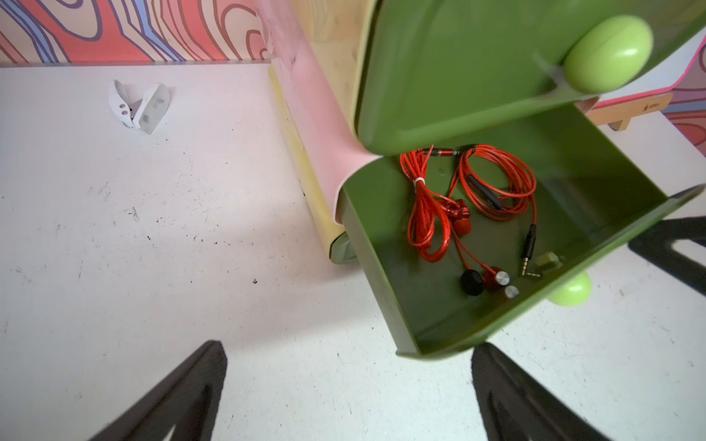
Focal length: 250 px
How much reach is still needed along the approach axis to get level with the red earphones seen at column 423, row 229? I need it in centimeters.
=> 8.0
If I wanted my jaws lined up with the red earphones seen at column 423, row 229, how far would I slide sideways? I need it in centimeters. Count right as positive.
=> +4.6
